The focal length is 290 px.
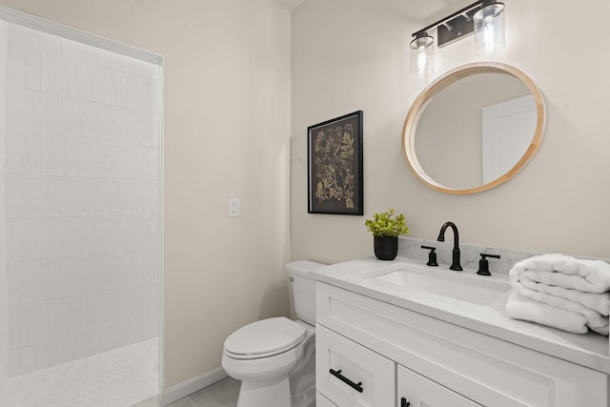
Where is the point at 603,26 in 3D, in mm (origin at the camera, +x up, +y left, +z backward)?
(569, -959, -924)

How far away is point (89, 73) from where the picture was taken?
2121mm

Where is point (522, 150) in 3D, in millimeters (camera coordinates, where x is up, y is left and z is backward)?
(201, -822, -1086)

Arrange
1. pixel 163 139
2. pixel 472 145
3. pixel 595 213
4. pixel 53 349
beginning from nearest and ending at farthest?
pixel 595 213 < pixel 472 145 < pixel 163 139 < pixel 53 349

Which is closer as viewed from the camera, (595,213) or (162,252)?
(595,213)

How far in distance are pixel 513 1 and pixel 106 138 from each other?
101 inches

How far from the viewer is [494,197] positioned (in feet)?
3.82

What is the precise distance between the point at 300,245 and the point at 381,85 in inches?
47.2

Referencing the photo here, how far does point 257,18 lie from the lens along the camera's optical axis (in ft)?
6.71

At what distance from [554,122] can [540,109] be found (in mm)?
65

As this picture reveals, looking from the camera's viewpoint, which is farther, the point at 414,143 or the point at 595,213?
the point at 414,143

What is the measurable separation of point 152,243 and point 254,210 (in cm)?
104

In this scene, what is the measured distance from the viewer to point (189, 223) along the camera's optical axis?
174cm

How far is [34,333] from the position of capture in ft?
6.33

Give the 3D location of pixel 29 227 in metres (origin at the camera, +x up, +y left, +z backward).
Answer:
(-0.16, 1.83, -1.91)

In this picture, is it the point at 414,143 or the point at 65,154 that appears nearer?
the point at 414,143

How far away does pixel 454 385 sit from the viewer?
769 millimetres

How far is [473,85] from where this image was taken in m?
1.23

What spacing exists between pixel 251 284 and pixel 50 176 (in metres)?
1.57

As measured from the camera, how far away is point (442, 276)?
1171 mm

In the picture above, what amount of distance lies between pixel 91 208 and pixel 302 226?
1.57 metres

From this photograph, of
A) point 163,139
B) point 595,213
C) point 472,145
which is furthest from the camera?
point 163,139

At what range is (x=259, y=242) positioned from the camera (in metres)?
2.07
